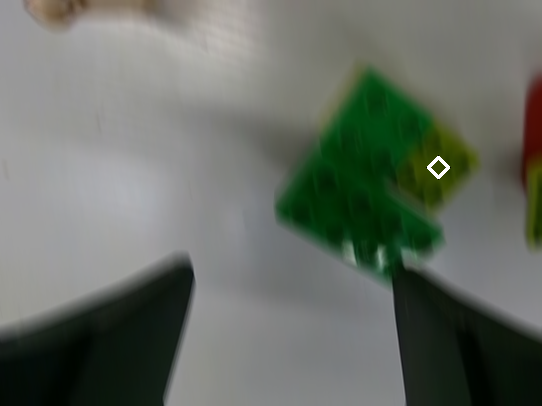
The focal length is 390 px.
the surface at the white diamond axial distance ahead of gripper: 4.2 cm
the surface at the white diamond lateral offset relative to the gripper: 6.4 cm right
